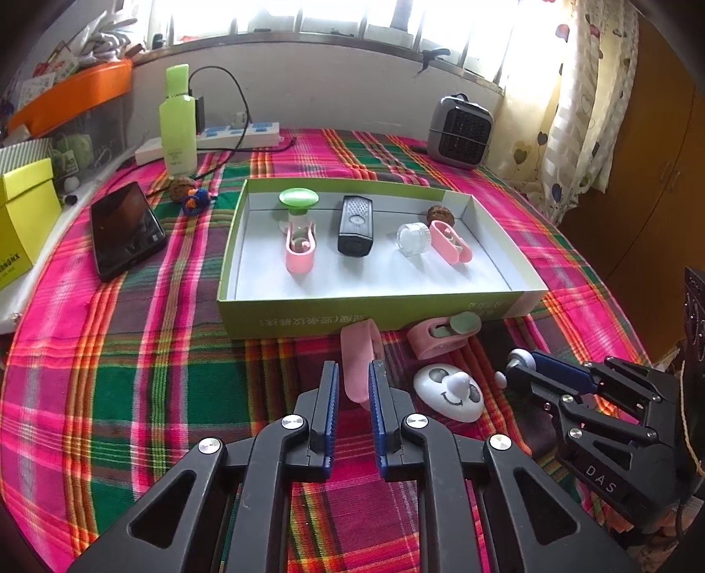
After mirroring the image left-to-right, which would appear higher, the black remote or the grey heater? The grey heater
If I'm setting the grey heater down, will it need less room than the black remote? No
If the grey heater and the tall green bottle at x=177, y=112 swapped places, would the grey heater end up farther right in the picture? No
If the true camera distance of the black remote were mistakenly recorded as the distance of the grey heater, would the recorded value for the grey heater be too low or too high? Too low
Standing equally far from each, which of the black remote or the grey heater would call for the shorter focal length to fill the shot? The grey heater
If the gripper is at the image centre, which way, right or left, must it move in the image to reach the grey heater? Right
